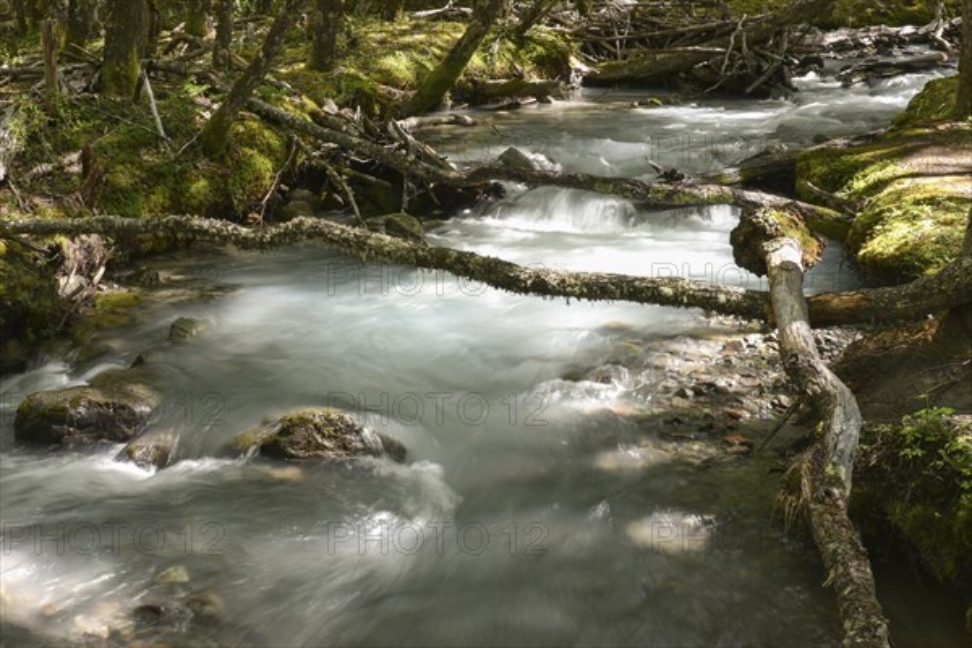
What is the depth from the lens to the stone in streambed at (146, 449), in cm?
479.3
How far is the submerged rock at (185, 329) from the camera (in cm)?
629.7
